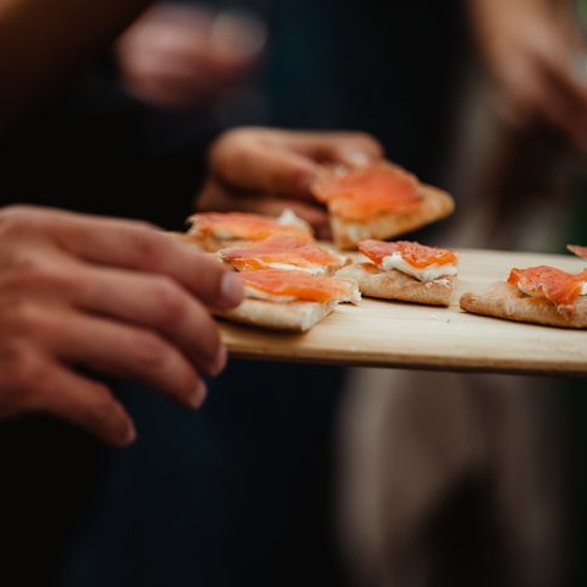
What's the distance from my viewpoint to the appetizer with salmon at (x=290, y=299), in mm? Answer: 510 mm
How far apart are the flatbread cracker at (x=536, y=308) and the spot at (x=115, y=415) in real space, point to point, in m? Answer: 0.188 m
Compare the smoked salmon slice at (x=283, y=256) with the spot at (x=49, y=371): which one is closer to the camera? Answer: The spot at (x=49, y=371)
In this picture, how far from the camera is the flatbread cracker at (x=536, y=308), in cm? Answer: 52.6 cm
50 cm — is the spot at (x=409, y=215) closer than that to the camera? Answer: No
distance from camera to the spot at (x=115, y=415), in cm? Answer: 46.4 cm
